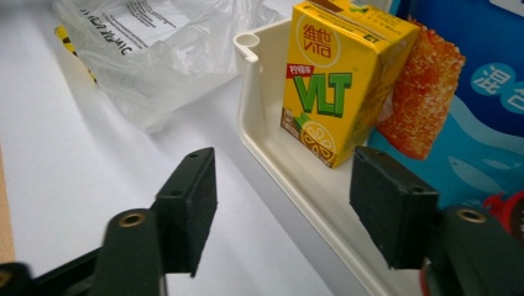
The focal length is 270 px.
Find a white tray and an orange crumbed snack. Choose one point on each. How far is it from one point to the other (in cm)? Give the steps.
White tray: at (291, 167), depth ≈ 21.9 cm
Orange crumbed snack: at (419, 98), depth ≈ 16.3 cm
Gap in the image plane ≈ 8.6 cm
Depth gap = 21.9 − 16.3 = 5.6 cm
Straight-line distance = √(gap in the image plane² + depth gap²) = √(8.6² + 5.6²) = 10.3 cm
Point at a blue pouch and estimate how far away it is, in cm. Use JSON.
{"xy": [488, 93], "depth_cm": 13.2}
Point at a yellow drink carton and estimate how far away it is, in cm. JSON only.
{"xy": [336, 79], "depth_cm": 16.7}
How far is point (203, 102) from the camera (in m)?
0.27
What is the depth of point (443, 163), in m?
0.16
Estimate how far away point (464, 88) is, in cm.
14.0
